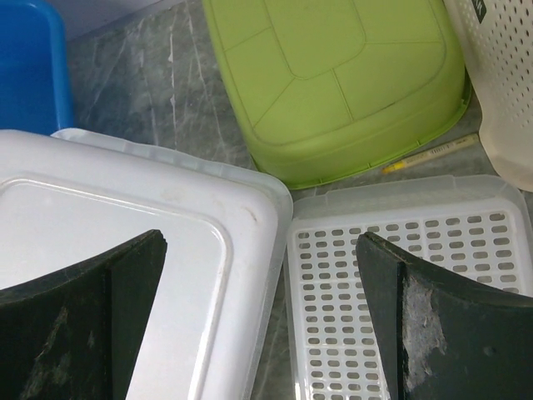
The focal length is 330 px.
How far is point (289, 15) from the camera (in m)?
0.365
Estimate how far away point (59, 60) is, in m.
0.434
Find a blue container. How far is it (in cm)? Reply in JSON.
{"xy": [36, 96], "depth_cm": 51.0}
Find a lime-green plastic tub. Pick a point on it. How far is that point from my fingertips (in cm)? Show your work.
Where the fingertips would meet: pixel (265, 234), depth ≈ 14.9 cm
Lime-green plastic tub: pixel (339, 85), depth ≈ 33.6 cm
Forward = object depth − fingertip depth = 33.6 − 14.9 = 18.7 cm
Right of the fingertips ≈ 7.2 cm
Down from the fingertips ≈ -13.2 cm
Distance = √(forward² + right² + down²) = √(18.7² + 7.2² + (-13.2)²) = 24.0 cm
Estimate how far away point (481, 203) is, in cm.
26.1
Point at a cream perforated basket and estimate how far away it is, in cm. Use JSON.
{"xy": [493, 28], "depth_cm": 27.3}
